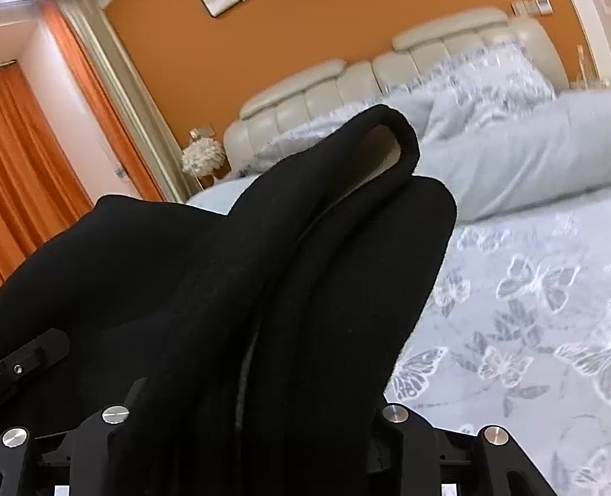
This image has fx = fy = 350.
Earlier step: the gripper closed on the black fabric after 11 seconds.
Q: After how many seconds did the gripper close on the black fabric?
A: The gripper closed on the black fabric after 11 seconds.
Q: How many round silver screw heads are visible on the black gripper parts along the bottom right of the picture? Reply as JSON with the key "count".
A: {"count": 2}
Q: Estimate the distance between the camera and the spot at (408, 103). Round it.
A: 1.1 metres
Q: Order the spot at (276, 92) and the pants at (310, 277) by distance to the camera: which is closest?
A: The pants at (310, 277)
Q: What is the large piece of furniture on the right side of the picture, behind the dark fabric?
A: It is a bed.
Q: Estimate the real-world distance between the pants at (310, 277) and the spot at (492, 98). Round it.
A: 1.2 metres
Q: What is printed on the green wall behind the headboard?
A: The wall behind the headboard is orange rather than green, and no printed pattern is visible on it.
